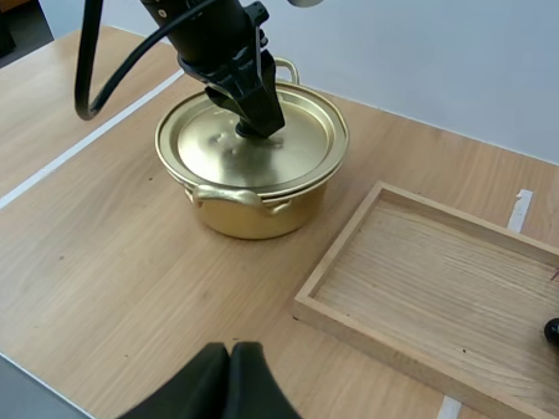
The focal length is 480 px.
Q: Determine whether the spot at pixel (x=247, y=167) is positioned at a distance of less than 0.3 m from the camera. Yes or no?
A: no
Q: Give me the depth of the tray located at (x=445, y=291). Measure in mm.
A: I'd say 387 mm.
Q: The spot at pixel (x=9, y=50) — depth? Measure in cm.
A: Estimated at 214.6 cm.
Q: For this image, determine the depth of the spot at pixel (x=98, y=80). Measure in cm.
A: I'd say 64.0 cm.
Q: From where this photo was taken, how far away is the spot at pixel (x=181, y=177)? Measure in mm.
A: The camera is 390 mm from the spot at pixel (x=181, y=177).
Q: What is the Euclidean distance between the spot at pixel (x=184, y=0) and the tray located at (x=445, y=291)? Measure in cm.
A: approx 28.8 cm
